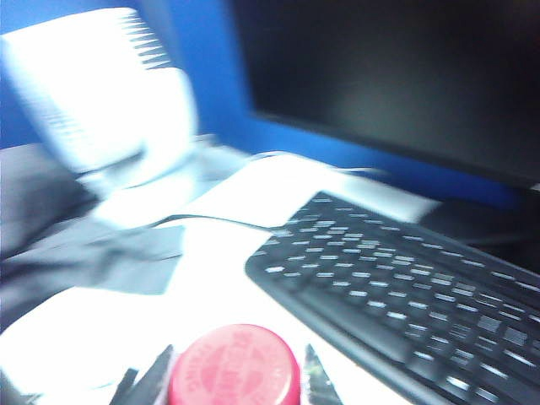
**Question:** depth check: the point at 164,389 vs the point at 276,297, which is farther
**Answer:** the point at 276,297

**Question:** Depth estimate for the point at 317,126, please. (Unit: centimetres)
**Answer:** 36.9 cm

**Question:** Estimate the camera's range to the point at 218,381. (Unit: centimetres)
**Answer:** 8.7 cm

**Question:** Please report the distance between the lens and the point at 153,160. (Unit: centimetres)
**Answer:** 54.9 cm

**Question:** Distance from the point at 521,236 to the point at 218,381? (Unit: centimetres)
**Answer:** 32.8 cm

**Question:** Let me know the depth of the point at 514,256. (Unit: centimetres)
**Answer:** 34.3 cm

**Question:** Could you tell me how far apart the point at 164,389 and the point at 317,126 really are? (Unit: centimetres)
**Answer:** 31.5 cm

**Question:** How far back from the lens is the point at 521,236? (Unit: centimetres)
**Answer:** 32.8 cm

